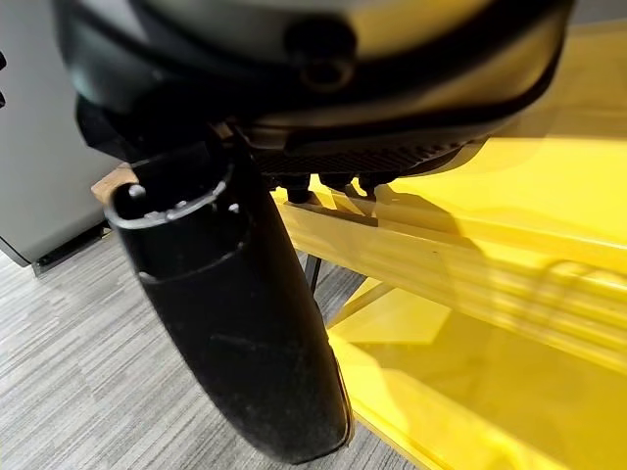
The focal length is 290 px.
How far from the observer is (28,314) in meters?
1.325

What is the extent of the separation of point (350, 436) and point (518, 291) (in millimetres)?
87

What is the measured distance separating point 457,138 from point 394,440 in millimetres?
476

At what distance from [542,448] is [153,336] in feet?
3.466

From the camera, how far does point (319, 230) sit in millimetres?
172

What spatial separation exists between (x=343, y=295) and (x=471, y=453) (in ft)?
1.726

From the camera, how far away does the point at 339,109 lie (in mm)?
55

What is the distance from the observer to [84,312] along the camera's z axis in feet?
4.055

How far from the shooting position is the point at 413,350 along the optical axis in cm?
51.0

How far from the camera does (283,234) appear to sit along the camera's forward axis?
6.5 cm

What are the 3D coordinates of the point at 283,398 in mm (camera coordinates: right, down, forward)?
(-7, 38, 74)

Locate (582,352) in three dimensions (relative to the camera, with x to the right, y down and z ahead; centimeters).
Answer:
(10.4, 4.2, 11.4)

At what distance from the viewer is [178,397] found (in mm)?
804

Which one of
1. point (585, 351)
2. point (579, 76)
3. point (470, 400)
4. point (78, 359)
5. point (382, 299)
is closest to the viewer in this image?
point (585, 351)

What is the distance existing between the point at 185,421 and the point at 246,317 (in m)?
0.866

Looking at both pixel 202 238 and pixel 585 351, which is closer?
pixel 202 238

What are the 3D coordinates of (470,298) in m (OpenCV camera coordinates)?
(0.073, 0.025, 0.137)

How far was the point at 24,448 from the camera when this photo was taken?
0.810 m

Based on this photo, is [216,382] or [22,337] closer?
[216,382]

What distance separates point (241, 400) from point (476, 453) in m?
0.449

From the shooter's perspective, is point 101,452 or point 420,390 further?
point 101,452

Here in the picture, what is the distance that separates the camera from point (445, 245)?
0.433ft

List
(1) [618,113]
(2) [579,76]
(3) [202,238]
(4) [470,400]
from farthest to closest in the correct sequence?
(4) [470,400] → (2) [579,76] → (1) [618,113] → (3) [202,238]
